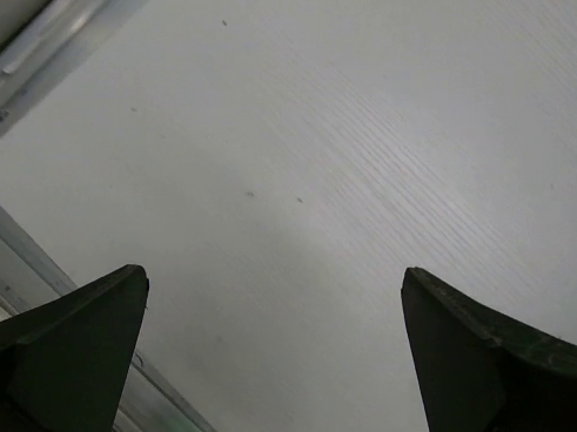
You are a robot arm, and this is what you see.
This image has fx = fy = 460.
(1) What's the depth of the aluminium rail at <40, 279> in this frame? Reply in plain English.
Solution: 33.2 cm.
(2) If you stretched a string from the surface at <47, 223> straight to the aluminium rail at <40, 279>, how long would it be? Reply in plain English.
Solution: Roughly 4.2 cm in a straight line.
(3) Depth estimate for the surface at <532, 371>, please. Reply in plain English.
Solution: Somewhere near 6.8 cm.
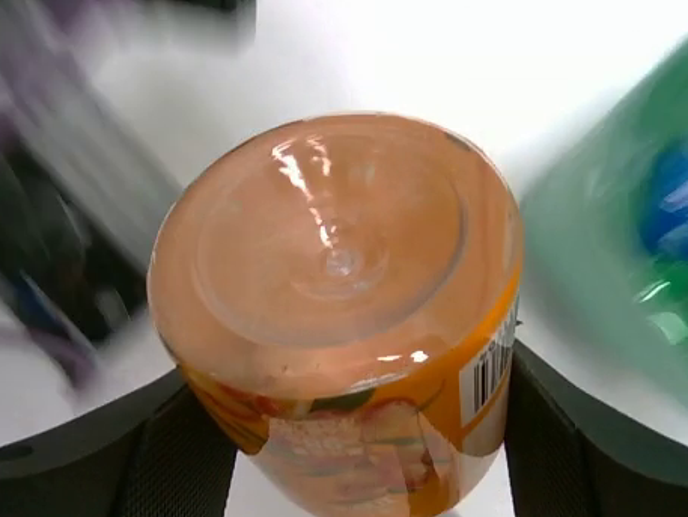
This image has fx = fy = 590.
(4) What's the depth of the surface at <172, 419> in this frame? Reply in plain English.
Solution: 9.3 cm.
(5) If you stretched a string from the surface at <172, 419> straight to the surface at <596, 26>, how long would it be? Reply in plain English.
Solution: Roughly 49.5 cm in a straight line.
(6) Depth estimate for the surface at <491, 122>, please. Reply in plain English.
Solution: Somewhere near 48.2 cm.
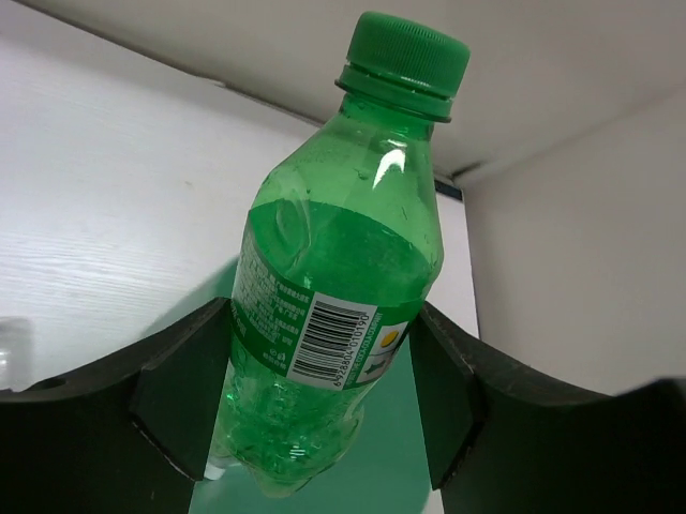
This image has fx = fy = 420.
(7) What's the depth of the green bottle at <343, 278> in this frame? Reply in plain English.
Solution: 10.1 cm.
(8) If you stretched a string from the surface at <360, 117> straight to the green bottle at <343, 278>, how long would it be? Reply in plain English.
Solution: Roughly 4.0 cm in a straight line.
(9) Depth estimate for the surface at <279, 232>, please. Reply in plain English.
Solution: Somewhere near 10.4 cm.
